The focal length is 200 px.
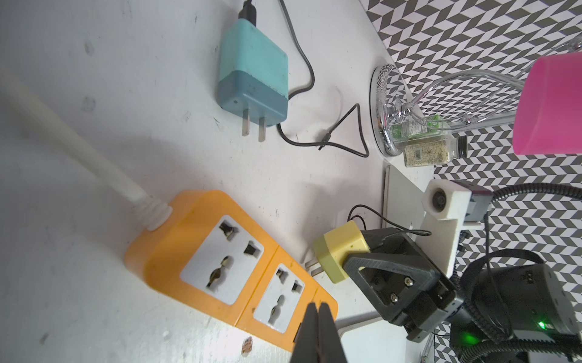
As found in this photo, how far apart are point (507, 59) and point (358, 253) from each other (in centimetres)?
62.9

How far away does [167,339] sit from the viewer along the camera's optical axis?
0.385 feet

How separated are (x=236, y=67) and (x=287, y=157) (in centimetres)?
8.4

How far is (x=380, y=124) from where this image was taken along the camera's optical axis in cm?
35.3

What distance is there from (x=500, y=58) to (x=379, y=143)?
0.419m

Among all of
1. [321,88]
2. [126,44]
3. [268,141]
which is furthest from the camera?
[321,88]

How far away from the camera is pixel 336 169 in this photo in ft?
0.876

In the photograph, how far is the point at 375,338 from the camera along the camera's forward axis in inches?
12.72

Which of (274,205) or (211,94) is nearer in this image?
(211,94)

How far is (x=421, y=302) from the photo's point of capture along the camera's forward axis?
0.610 ft

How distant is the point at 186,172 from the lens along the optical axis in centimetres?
12.7

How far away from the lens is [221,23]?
0.147m

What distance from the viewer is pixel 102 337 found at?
96 millimetres

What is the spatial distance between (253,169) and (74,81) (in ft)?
0.331

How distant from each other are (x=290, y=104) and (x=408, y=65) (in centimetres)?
46.3

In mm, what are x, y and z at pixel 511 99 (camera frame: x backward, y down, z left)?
(-638, -274, -647)

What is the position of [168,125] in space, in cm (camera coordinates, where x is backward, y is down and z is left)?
(-12.0, -3.6, 8.0)

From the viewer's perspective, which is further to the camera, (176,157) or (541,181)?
(541,181)

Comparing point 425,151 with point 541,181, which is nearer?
point 425,151

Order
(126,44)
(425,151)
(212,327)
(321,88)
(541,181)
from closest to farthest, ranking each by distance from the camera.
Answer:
(126,44)
(212,327)
(321,88)
(425,151)
(541,181)

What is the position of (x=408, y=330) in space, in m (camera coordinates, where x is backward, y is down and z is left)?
(-0.196, 0.126, -0.099)

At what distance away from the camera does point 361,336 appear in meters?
0.285

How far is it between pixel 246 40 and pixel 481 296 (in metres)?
0.305
